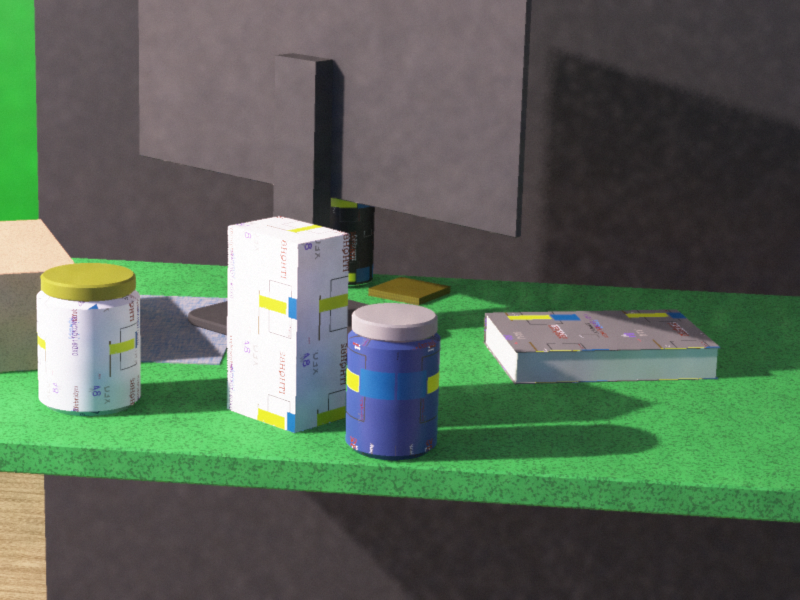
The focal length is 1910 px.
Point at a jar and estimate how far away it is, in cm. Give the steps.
Pixel: (89, 339)
Edges: (87, 263), (89, 415)
Span in pixels = √((89 − 87)² + (415 − 263)²) = 152 px
Physical span ≈ 13.7 cm
Distance = focal length × physical span ÷ span in pixels = 1910 × 13.7 ÷ 152 = 172.2 cm
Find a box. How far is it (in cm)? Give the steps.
Pixel: (287, 322)
Edges: (287, 430), (288, 218)
Span in pixels = √((288 − 287)² + (430 − 218)²) = 212 px
Physical span ≈ 18.6 cm
Distance = focal length × physical span ÷ span in pixels = 1910 × 18.6 ÷ 212 = 167.6 cm
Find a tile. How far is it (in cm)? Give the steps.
Pixel: (409, 291)
Edges: (377, 285), (440, 296)
Span in pixels = √((440 − 377)² + (296 − 285)²) = 64 px
Physical span ≈ 7.3 cm
Distance = focal length × physical span ÷ span in pixels = 1910 × 7.3 ÷ 64 = 217.9 cm
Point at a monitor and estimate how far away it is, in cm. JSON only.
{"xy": [343, 105], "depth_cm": 187.6}
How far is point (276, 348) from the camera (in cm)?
164.8
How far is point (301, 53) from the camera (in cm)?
190.1
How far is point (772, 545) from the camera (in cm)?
245.3
